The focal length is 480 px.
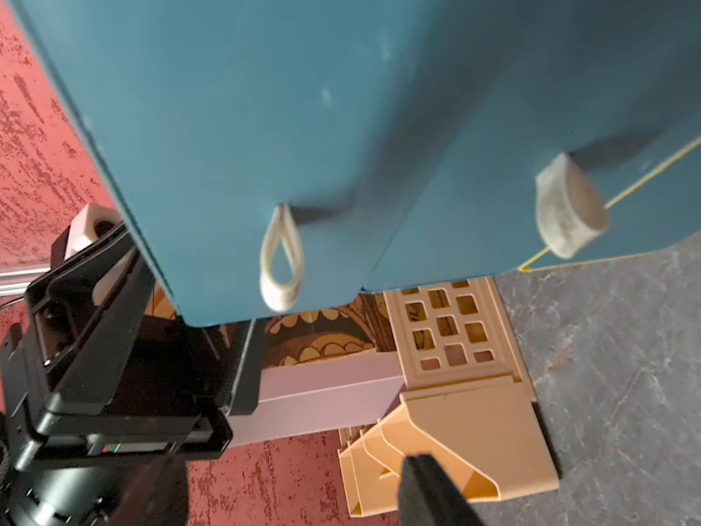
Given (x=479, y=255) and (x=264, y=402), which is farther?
(x=264, y=402)

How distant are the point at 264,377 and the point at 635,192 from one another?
26.6 cm

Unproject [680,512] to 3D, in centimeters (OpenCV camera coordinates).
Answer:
(15.7, 11.0, 27.0)

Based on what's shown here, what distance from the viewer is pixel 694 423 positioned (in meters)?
0.253

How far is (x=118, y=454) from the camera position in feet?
0.644

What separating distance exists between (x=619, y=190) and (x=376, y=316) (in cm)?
24.6

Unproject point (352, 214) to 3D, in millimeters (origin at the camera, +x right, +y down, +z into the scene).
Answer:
(0, -13, 132)

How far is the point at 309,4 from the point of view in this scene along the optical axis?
2.33 inches

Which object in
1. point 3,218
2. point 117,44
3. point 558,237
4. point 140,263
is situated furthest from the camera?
point 3,218

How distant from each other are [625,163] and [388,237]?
0.220 feet

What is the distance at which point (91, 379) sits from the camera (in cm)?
16.9

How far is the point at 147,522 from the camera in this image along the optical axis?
75mm

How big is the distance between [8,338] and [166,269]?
0.375 feet

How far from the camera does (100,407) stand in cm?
17.5

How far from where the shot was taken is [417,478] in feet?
0.293

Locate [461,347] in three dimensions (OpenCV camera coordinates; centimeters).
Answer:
(8.0, 5.7, 38.4)

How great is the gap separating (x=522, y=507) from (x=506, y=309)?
0.474 ft

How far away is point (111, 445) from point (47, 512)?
5.3 cm

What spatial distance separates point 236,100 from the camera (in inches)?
2.86

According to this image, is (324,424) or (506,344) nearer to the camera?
(506,344)

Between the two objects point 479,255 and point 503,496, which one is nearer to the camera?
point 479,255

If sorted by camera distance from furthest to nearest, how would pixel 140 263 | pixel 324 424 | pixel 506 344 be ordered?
pixel 324 424
pixel 506 344
pixel 140 263

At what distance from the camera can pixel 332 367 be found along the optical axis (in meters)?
0.366
